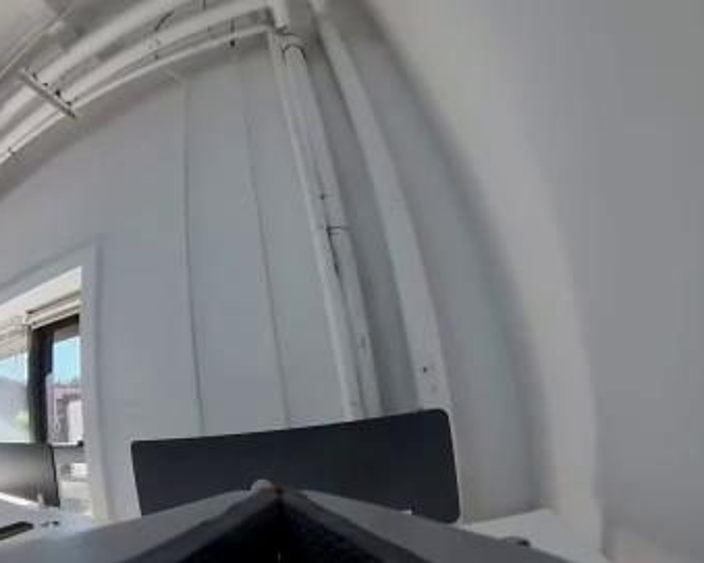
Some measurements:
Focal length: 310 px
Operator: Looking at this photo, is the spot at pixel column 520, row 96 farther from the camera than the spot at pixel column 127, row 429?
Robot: no
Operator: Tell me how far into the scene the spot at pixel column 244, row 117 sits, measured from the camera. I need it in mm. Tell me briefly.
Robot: It's about 1270mm away.
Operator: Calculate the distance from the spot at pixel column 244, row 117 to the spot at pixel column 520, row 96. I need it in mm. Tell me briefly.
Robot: That's roughly 1080mm.
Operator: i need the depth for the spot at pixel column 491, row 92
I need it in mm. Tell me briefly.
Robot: Roughly 730mm from the viewpoint.
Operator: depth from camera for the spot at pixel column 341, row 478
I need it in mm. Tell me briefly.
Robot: It's 565mm away.
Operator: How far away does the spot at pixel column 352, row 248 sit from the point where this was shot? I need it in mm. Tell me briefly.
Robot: Looks like 986mm.
